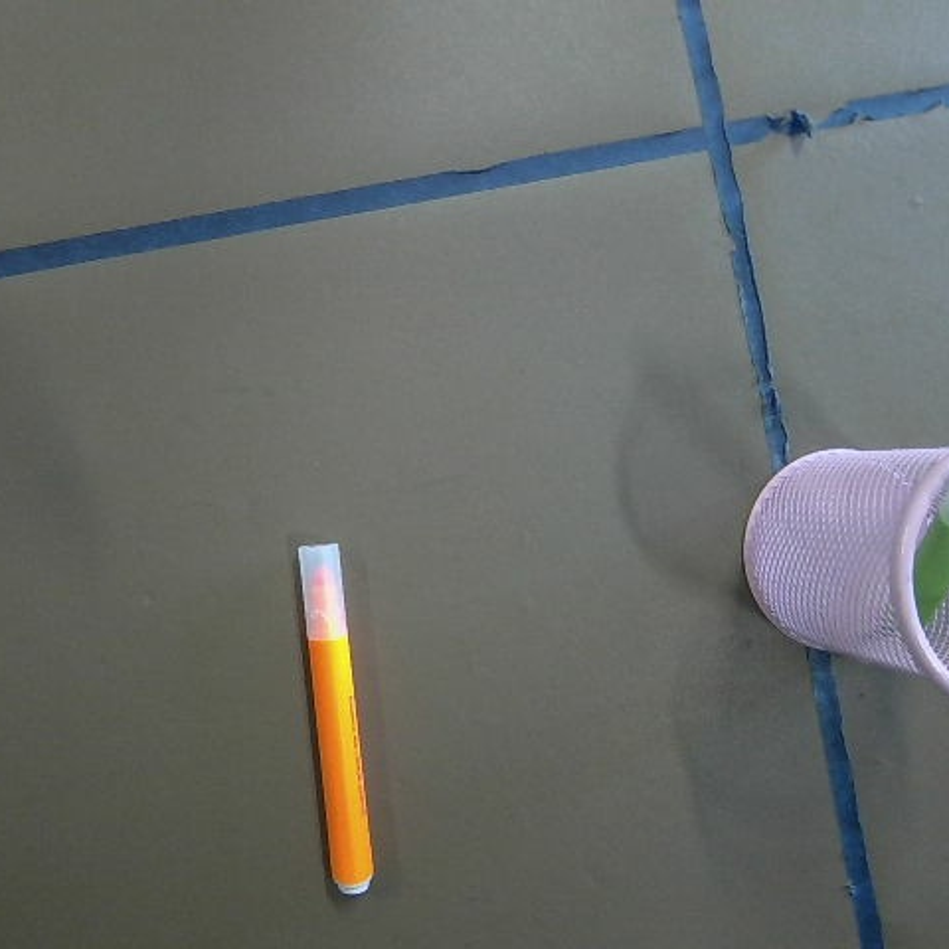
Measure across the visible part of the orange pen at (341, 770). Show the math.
Real span ~ 13.3 cm
Opposite edges: (318, 547), (354, 895)
Span in the image = sqrt((354 - 318)**2 + (895 - 547)**2) = 350 px
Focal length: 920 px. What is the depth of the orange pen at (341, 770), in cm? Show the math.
Depth = focal length * real span / span in the image = 920 * 13.3 / 350 = 35.0 cm
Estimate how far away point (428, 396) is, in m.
0.363
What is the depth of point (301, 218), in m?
0.359
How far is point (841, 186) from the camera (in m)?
0.378
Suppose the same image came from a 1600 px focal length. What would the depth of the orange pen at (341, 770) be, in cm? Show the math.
Depth = focal length * real span / span in the image = 1600 * 13.3 / 350 = 60.8 cm
